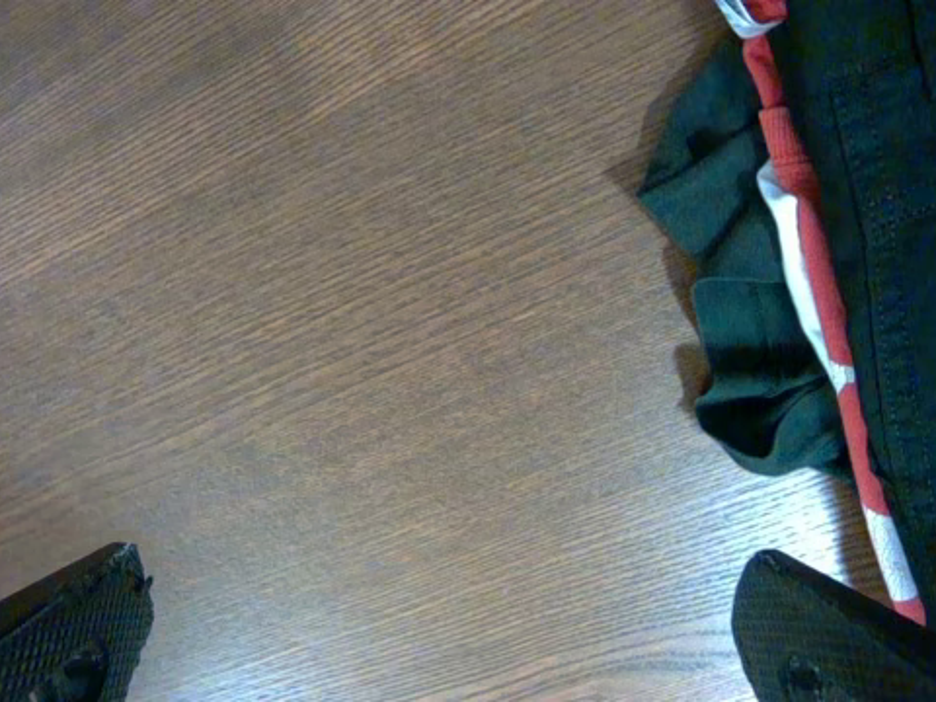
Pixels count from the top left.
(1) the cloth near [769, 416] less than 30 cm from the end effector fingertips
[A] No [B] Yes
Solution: B
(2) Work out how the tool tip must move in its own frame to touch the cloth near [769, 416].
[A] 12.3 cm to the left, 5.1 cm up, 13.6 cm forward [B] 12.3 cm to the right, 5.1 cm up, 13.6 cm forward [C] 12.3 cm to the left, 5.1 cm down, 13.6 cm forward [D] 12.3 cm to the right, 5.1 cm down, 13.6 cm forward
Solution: D
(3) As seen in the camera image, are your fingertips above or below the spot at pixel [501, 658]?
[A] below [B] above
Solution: B
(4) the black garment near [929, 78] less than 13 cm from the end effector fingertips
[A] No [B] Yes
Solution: A
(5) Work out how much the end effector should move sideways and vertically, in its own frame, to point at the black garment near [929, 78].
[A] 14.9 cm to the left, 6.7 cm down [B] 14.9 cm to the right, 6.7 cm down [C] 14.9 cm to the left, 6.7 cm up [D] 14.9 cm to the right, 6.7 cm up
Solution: D
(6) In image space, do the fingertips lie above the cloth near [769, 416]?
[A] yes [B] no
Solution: B
